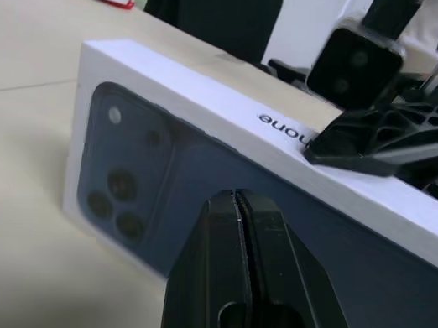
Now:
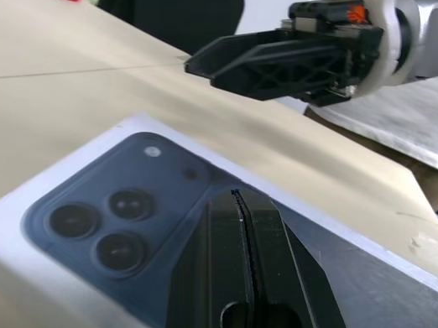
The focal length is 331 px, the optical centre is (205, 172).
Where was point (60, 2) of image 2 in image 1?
[117, 12]
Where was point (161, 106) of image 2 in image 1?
hidden
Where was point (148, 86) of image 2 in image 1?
hidden
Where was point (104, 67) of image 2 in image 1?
hidden
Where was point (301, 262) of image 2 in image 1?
on the gripper
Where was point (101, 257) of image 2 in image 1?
on the gripper
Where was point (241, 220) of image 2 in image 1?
on the gripper
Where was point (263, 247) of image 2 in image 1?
on the gripper
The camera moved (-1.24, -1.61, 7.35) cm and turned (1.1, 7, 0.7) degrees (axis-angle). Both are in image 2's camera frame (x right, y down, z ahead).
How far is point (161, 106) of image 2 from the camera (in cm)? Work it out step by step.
Match in image 1: hidden, so can't triangulate
Depth by eye ≈ 30.0 cm
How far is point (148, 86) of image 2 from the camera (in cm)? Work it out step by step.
Match in image 1: hidden, so can't triangulate
Depth by eye ≈ 33.2 cm
